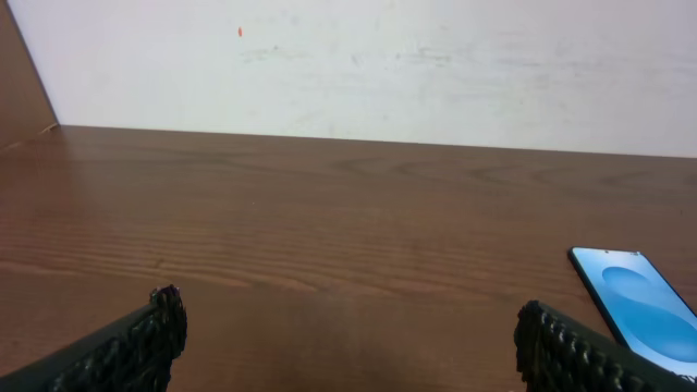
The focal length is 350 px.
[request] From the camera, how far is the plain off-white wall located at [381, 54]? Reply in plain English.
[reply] 546mm, roughly.
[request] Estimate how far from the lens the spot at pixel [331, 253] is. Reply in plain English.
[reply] Maybe 367mm.
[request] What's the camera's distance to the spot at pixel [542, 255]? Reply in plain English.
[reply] I'd estimate 373mm.
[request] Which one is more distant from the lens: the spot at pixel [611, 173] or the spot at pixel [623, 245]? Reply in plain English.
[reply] My answer is the spot at pixel [611, 173].
